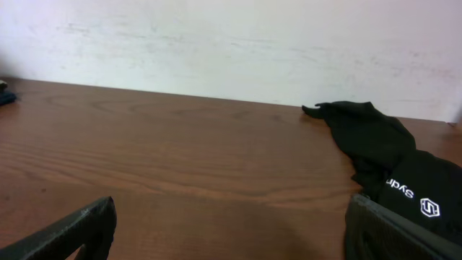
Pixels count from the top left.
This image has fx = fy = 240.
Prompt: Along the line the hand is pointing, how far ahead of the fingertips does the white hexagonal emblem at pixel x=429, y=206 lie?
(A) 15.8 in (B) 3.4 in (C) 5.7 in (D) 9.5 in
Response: C

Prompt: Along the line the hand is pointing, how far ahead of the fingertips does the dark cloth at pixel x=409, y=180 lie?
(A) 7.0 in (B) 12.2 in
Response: A

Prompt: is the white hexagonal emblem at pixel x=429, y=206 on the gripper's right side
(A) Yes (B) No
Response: A

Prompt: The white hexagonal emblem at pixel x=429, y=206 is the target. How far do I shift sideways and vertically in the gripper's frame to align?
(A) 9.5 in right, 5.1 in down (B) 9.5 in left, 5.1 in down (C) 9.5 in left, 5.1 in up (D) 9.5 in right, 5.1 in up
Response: A

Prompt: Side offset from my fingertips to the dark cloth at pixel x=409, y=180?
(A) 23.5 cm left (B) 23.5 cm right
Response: B

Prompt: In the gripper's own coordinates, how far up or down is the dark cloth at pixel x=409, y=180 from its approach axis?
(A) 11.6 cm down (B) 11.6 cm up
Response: A

